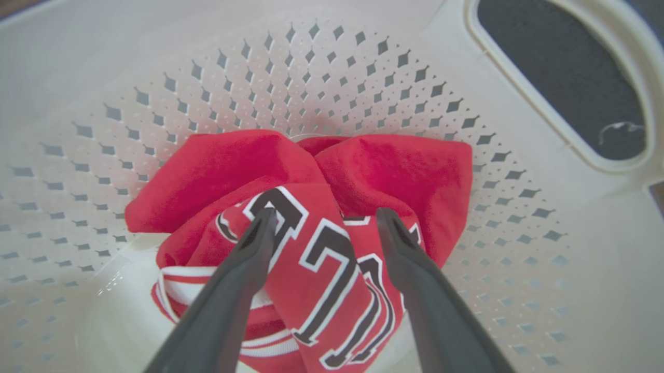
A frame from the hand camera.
So how far away from us is the basket at (311,68) in this picture? I need it in cm. Just the number.
14.0
Which is the closer of the two, the surface at (180,19) or the surface at (562,83)?
surface at (180,19)
Tell me whether the surface at (56,288) is closer to the camera than the surface at (188,54).
no
Work out whether the surface at (95,32) or the surface at (247,62) is the more distant one.
surface at (247,62)
